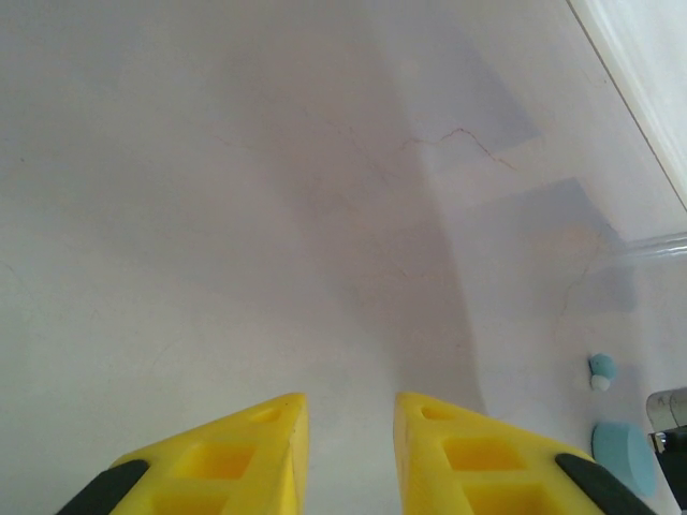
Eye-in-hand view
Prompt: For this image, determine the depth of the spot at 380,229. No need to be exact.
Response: Around 19 cm

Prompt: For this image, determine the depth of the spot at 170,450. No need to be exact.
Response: Around 7 cm

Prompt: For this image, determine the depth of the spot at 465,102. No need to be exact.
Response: Around 26 cm

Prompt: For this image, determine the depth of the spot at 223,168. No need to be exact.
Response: Around 14 cm

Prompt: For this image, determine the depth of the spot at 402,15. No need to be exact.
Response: Around 23 cm

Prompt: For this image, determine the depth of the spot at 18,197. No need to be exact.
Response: Around 10 cm

